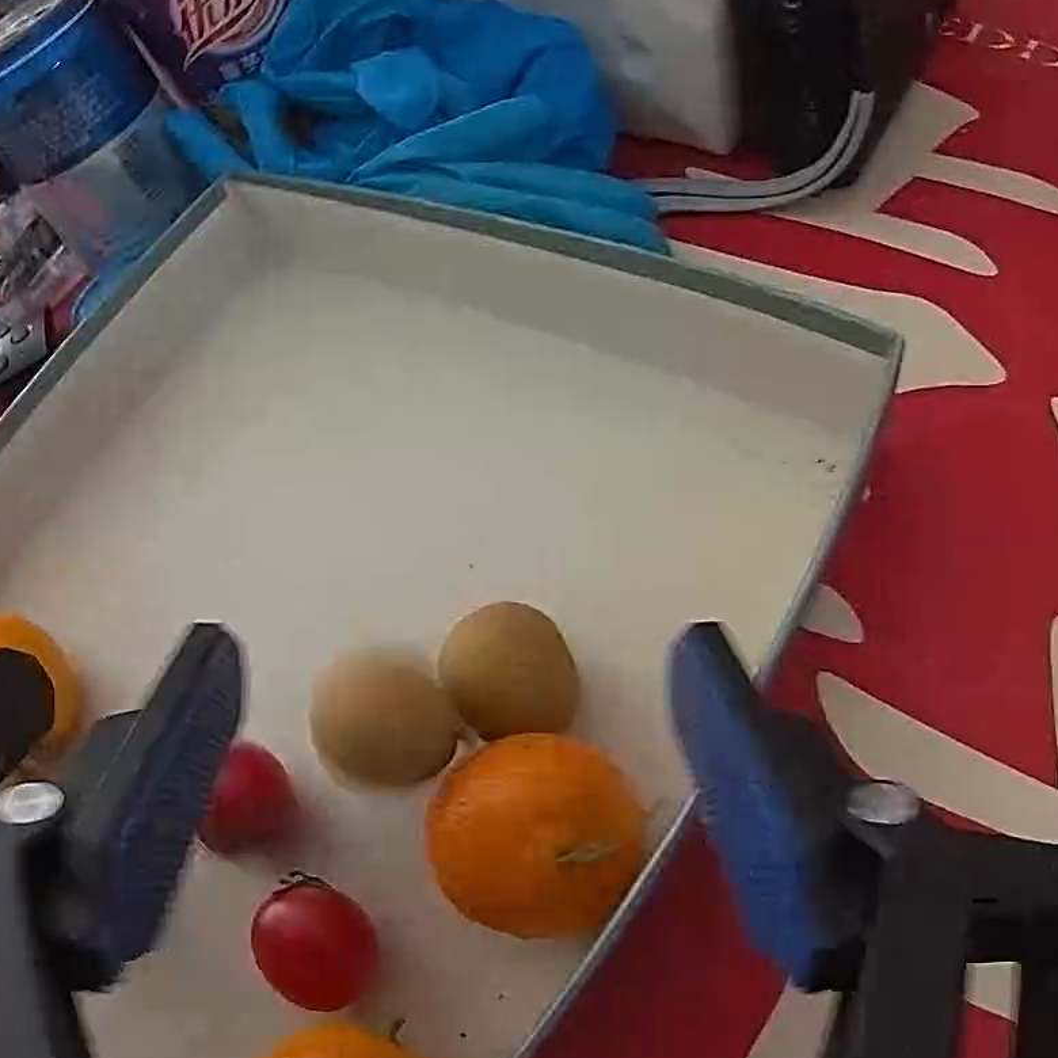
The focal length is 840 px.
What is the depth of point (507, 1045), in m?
0.12
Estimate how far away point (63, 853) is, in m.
0.07
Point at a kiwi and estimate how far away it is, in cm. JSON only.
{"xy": [510, 672], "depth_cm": 14.3}
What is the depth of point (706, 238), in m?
0.22
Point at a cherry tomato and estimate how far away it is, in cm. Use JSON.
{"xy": [314, 942], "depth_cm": 12.3}
